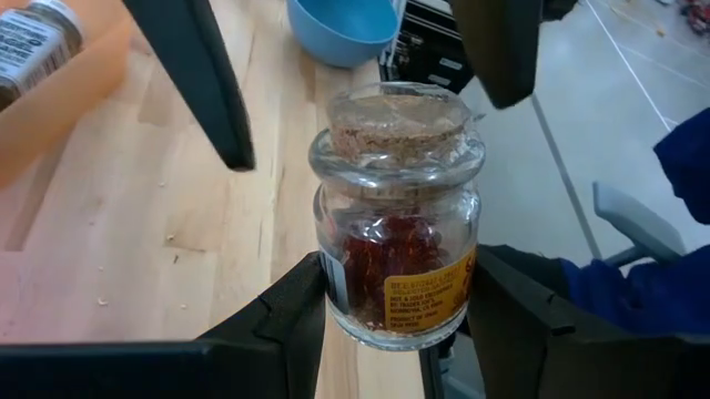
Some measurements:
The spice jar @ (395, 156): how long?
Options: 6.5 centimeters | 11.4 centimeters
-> 6.5 centimeters
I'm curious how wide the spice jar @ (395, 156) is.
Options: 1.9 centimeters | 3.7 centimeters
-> 3.7 centimeters
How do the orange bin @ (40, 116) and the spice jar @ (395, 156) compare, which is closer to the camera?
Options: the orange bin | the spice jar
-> the spice jar
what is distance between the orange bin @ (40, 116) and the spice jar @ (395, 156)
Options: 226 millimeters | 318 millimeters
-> 318 millimeters
